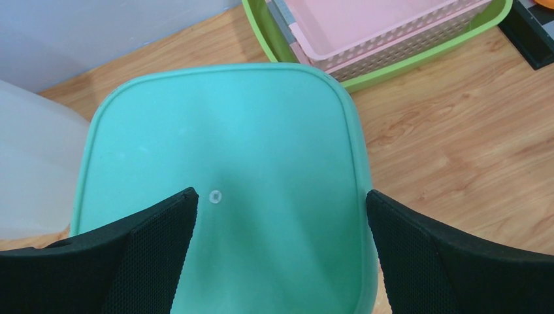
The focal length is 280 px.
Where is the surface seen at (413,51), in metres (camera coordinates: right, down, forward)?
(0.193, -0.158, 0.409)

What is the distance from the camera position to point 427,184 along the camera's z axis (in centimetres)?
40.4

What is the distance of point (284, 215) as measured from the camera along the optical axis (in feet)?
0.491

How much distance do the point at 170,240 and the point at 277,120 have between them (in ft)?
0.283

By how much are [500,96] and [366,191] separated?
42.1 cm

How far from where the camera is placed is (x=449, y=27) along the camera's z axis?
0.394 m

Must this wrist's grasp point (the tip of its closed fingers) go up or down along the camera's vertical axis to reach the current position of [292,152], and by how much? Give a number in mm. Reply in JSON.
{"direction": "up", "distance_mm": 23}

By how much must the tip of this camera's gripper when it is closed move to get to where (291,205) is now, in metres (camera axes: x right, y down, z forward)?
(0.006, 0.006, 0.001)

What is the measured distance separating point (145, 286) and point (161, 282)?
13 millimetres

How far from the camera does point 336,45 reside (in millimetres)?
433

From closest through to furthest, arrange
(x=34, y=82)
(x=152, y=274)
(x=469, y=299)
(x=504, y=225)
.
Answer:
(x=469, y=299) → (x=152, y=274) → (x=504, y=225) → (x=34, y=82)

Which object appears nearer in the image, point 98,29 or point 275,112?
point 275,112

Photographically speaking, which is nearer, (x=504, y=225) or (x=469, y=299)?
(x=469, y=299)

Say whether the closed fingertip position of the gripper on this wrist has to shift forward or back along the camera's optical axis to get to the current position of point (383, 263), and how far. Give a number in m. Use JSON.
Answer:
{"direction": "back", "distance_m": 0.024}

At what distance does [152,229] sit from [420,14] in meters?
0.383

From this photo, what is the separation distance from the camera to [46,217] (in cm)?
39.1

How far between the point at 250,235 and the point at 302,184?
1.53 inches

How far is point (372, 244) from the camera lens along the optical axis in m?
0.144

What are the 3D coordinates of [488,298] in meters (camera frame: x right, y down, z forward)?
(0.046, 0.031, 0.062)

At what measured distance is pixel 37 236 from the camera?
1.398 ft

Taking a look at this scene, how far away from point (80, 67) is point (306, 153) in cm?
51.9

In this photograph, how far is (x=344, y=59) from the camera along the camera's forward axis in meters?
0.361

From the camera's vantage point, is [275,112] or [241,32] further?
[241,32]

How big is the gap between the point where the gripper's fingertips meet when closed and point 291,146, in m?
0.029

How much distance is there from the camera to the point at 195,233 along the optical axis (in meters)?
0.153

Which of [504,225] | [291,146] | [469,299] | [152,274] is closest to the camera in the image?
[469,299]

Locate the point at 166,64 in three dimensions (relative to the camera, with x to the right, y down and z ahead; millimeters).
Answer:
(-202, -167, 493)
